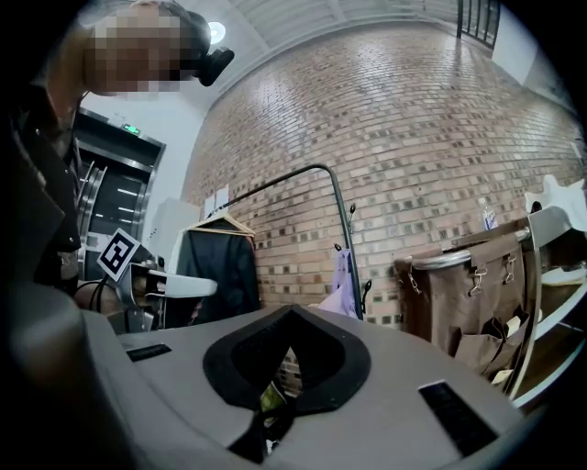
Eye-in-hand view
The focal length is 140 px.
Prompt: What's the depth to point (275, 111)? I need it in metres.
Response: 1.197 m

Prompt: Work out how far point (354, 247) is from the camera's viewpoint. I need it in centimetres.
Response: 69.6 cm

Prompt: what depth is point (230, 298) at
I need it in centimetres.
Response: 77.9 cm

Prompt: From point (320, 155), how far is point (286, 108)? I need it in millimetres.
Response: 825 mm

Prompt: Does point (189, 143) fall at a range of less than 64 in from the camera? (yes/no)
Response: no

